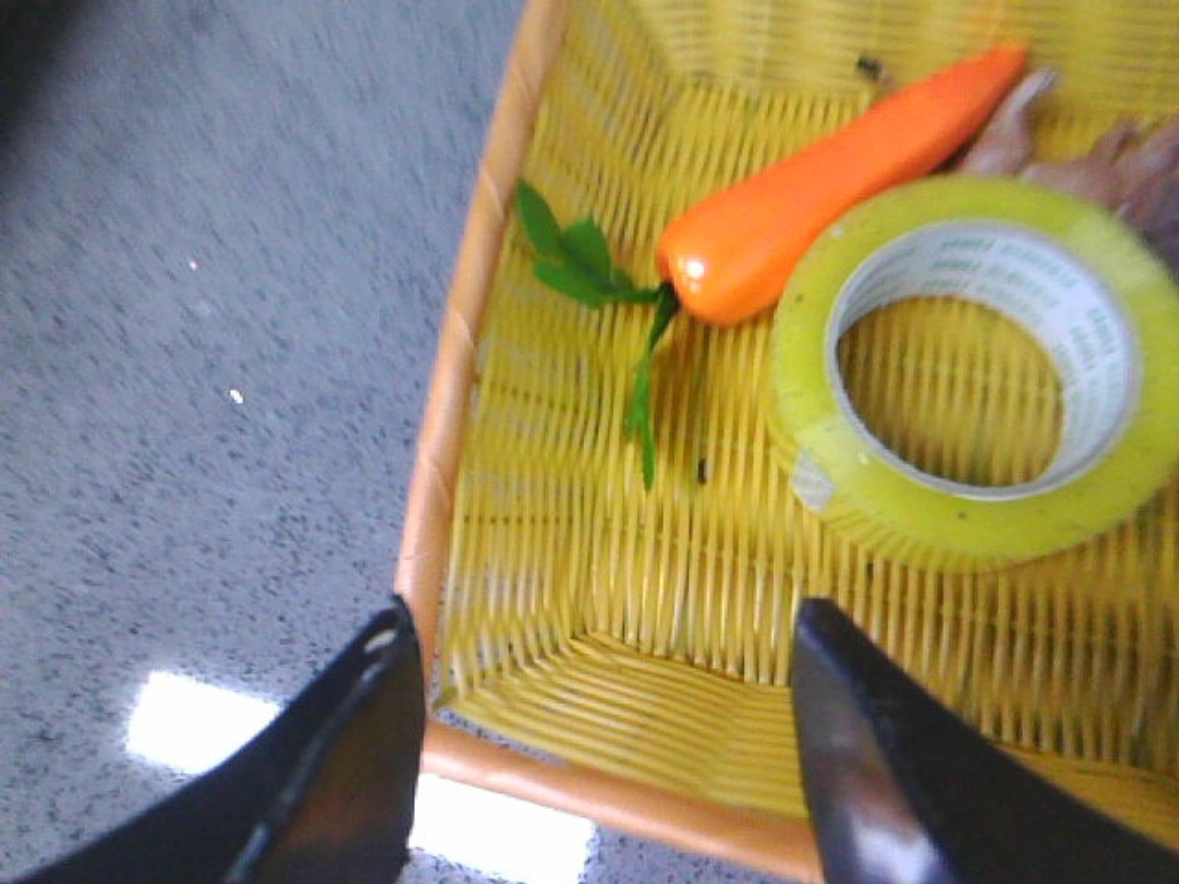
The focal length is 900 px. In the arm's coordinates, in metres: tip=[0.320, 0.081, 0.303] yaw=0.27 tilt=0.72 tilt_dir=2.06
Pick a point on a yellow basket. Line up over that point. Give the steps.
Yellow basket: pixel (612, 630)
Going straight down, the gripper lands at: (698, 703)
Error right in the picture ≈ -0.028 m
Error up in the picture ≈ 0.023 m
Picture right, in the arm's axes = (cos(yaw), sin(yaw)) = (cos(0.27), sin(0.27)) = (0.964, 0.267)
Picture up, in the arm's axes = (-sin(yaw), cos(yaw)) = (-0.267, 0.964)
Move = error right × picture right + error up × picture up = -0.028 × (0.964, 0.267) + 0.023 × (-0.267, 0.964) = (-0.033, 0.015) m
Goal = tip + move = (0.320, 0.081) + (-0.033, 0.015) = (0.287, 0.096) m
Distance to move = √((-0.033)² + 0.015²) = 0.036 m
Lined up already (within 0.02 m)? 0.036 ≥ 0.02, so no
